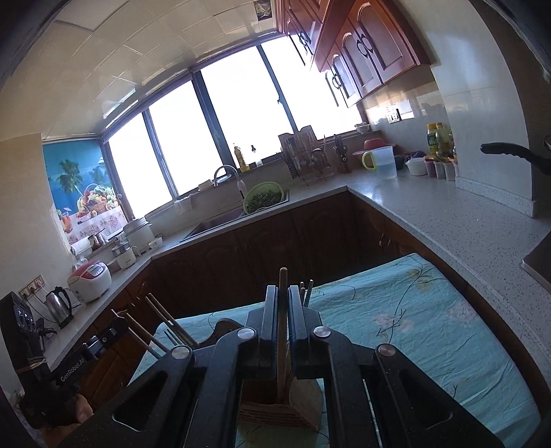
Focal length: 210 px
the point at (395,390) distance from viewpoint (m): 0.04
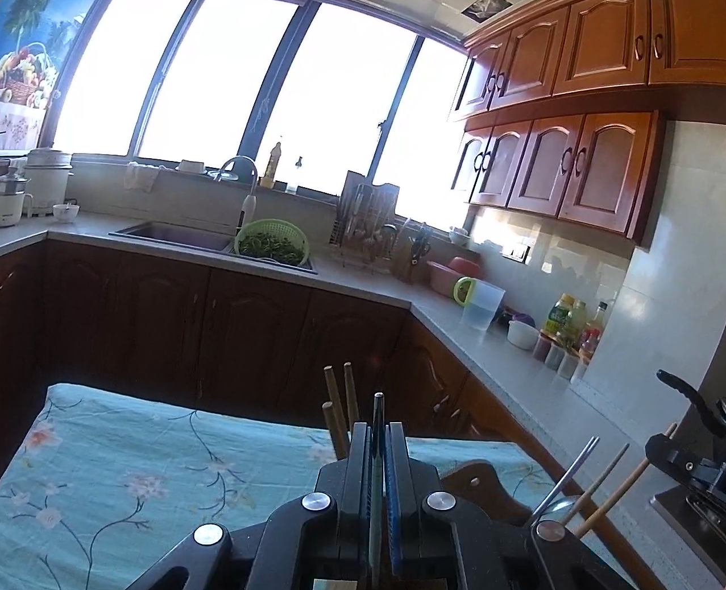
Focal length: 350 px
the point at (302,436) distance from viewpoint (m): 0.46
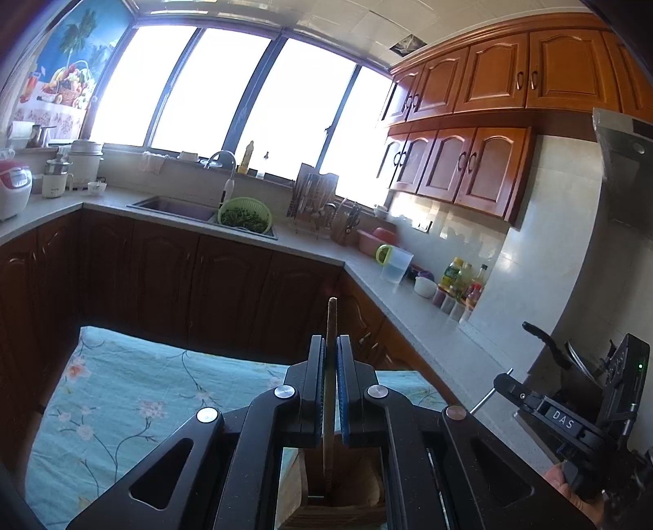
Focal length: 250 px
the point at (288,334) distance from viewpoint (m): 1.35
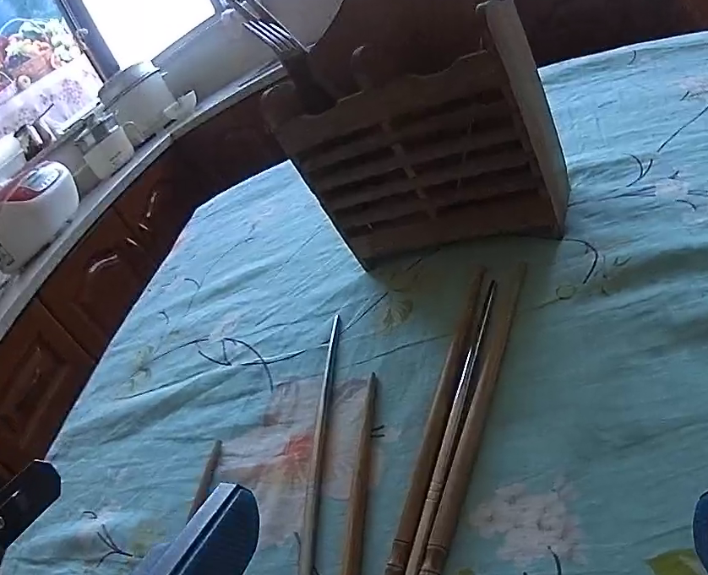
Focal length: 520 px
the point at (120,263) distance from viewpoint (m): 1.28
